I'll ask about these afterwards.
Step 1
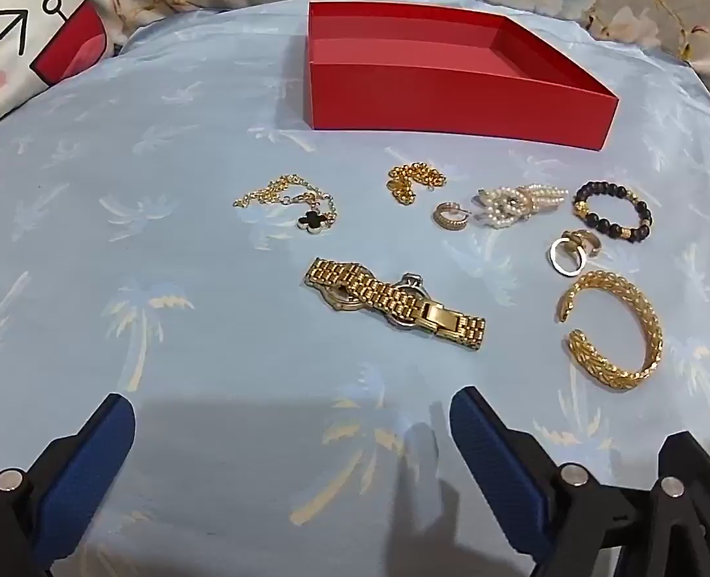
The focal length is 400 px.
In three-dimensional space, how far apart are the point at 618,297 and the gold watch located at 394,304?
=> 12.1 cm
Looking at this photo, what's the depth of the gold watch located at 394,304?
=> 15.7 cm
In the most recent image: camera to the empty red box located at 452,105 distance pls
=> 24.8 cm
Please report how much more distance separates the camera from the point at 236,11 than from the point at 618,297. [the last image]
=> 28.6 cm
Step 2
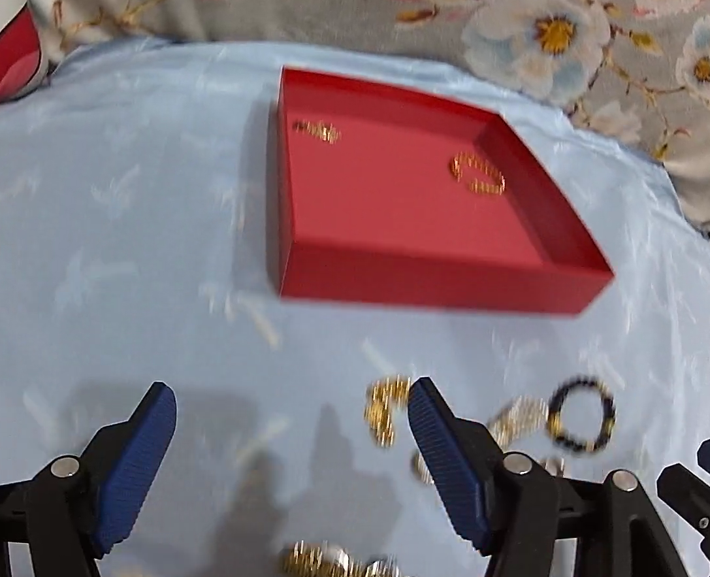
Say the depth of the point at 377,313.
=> 23.6 cm
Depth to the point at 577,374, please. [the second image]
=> 25.2 cm
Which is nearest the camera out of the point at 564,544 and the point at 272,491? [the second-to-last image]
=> the point at 564,544
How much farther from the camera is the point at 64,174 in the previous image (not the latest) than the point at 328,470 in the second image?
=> 5.0 cm
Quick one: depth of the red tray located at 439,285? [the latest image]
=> 22.9 cm
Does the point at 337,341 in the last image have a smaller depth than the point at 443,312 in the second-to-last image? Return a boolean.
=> false
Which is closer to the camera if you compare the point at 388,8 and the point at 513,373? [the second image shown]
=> the point at 513,373
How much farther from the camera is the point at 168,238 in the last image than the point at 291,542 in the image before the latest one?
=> 12.6 cm
